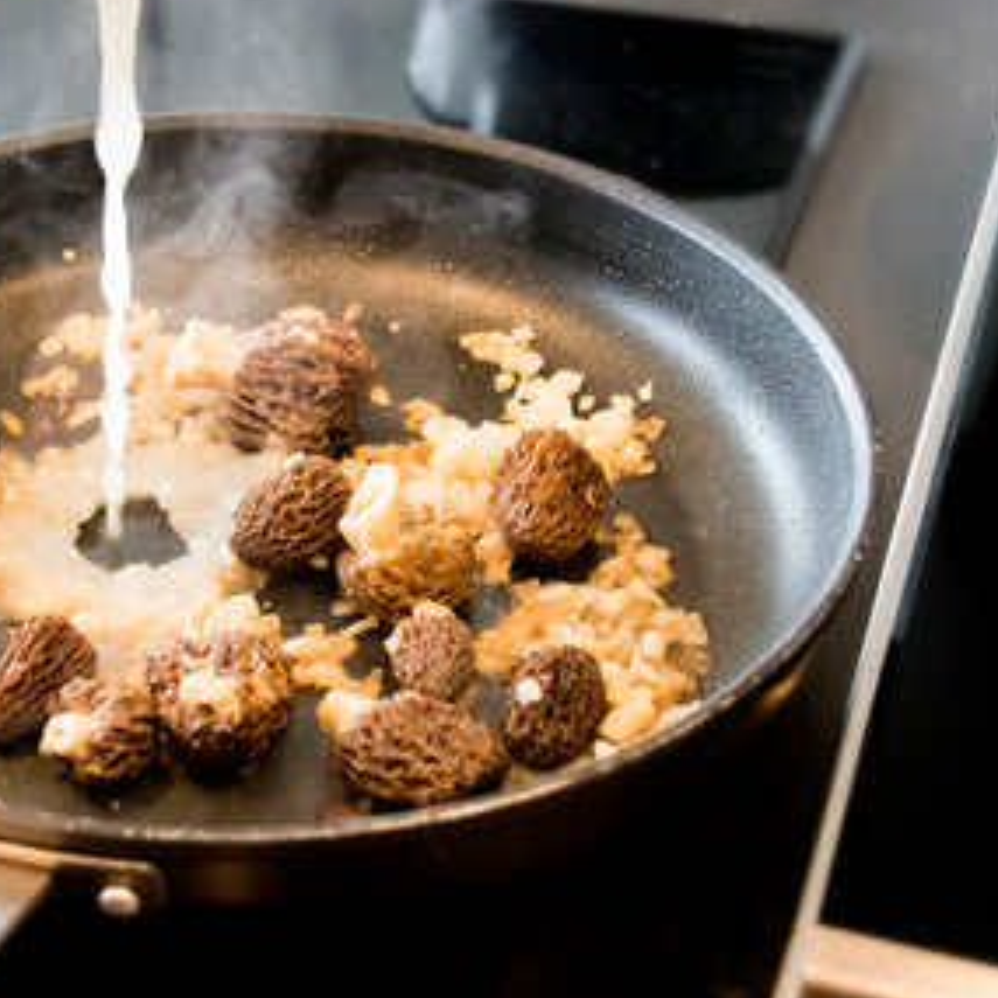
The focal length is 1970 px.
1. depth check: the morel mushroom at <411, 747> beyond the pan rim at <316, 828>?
yep
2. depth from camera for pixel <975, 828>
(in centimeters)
approximately 46.4 centimeters
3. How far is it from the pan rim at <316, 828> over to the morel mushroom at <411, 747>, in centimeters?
approximately 7.2 centimeters
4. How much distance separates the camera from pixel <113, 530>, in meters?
approximately 0.573 meters
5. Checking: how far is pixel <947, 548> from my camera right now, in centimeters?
approximately 53.1 centimeters
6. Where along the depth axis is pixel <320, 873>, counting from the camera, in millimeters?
approximately 413 millimeters
